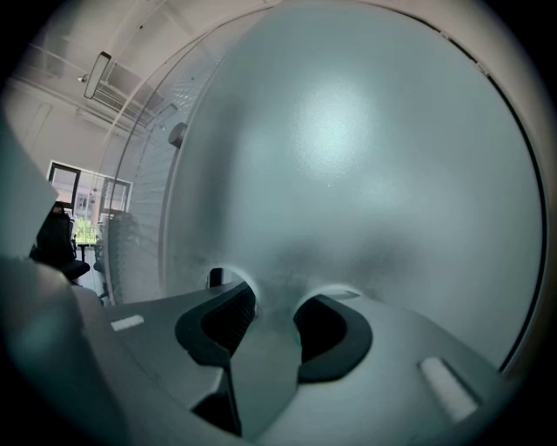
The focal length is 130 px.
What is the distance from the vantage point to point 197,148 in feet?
0.382

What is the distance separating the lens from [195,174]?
116 mm

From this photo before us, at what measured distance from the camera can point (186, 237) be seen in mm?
115

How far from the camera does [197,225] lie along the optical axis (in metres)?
0.114

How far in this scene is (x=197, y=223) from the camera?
0.114m

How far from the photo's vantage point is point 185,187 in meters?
0.117

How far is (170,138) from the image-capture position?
0.362 ft

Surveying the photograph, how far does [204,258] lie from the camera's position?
11.2 centimetres

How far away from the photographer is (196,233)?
11.4 centimetres
